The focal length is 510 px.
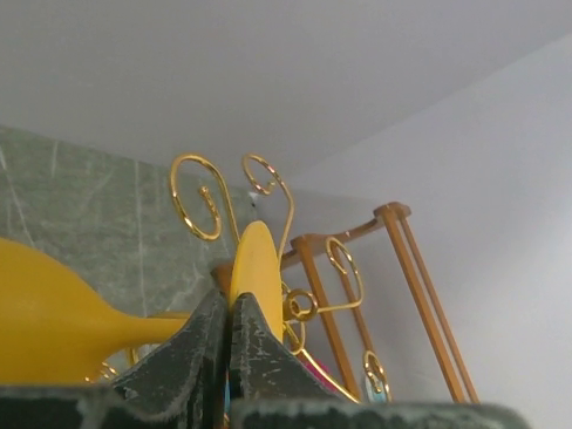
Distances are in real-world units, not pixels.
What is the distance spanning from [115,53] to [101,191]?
20.7 cm

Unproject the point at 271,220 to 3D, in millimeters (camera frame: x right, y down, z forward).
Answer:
(-34, 15, 1099)

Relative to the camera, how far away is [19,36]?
19.45 inches

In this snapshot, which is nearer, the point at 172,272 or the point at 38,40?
the point at 38,40

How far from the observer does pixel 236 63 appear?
66.0cm

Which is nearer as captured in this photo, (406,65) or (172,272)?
(172,272)

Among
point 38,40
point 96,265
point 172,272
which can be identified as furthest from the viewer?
point 172,272

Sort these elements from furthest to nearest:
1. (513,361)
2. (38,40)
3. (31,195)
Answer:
(513,361) → (31,195) → (38,40)

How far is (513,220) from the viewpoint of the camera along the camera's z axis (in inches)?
34.84

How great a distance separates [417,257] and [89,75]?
0.58 meters

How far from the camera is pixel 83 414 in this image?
1.26 inches

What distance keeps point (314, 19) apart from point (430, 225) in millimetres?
470

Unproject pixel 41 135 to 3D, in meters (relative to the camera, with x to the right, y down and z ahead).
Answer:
(-0.319, -0.103, 0.644)

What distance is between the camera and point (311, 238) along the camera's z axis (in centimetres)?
82.4

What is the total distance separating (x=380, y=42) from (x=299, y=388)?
71.4 cm

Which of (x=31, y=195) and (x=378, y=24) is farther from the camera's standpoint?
(x=378, y=24)

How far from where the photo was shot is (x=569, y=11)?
816mm

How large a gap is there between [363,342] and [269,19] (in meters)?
0.55

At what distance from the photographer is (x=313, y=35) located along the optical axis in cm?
66.1

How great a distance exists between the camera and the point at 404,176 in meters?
0.98

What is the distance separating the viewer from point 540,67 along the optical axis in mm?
894

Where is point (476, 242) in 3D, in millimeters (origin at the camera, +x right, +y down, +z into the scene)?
(333, 49, 908)

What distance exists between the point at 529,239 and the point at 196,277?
0.56 meters
